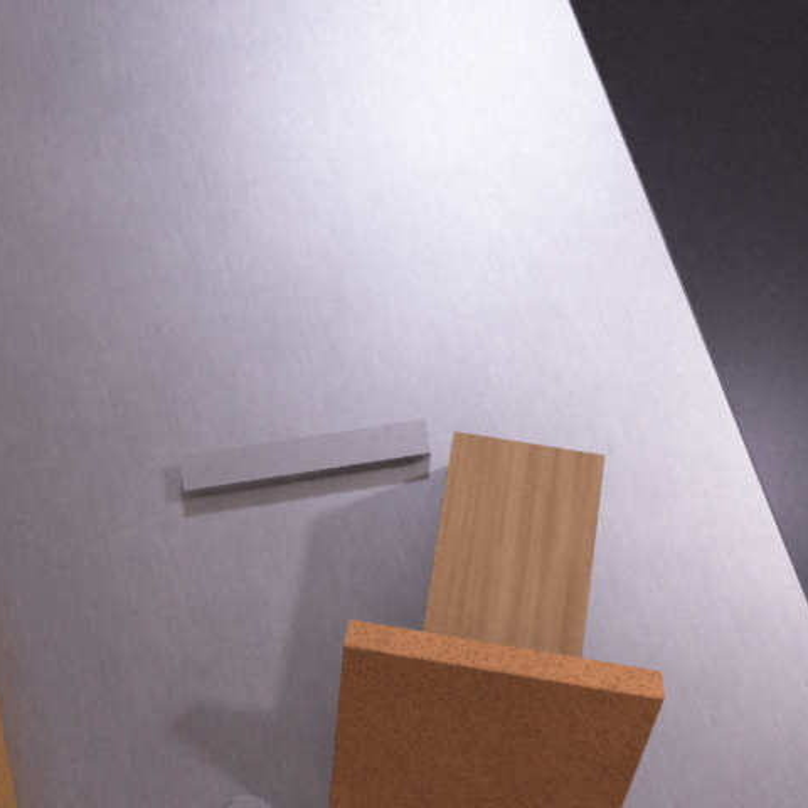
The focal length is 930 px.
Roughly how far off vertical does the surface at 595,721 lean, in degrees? 43 deg.
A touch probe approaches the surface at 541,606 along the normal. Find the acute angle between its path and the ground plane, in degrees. 90 deg.
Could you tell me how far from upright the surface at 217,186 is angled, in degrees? 90 deg.
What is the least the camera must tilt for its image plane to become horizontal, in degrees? 14 deg.
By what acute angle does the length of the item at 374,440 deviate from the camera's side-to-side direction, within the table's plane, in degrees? 9 deg.
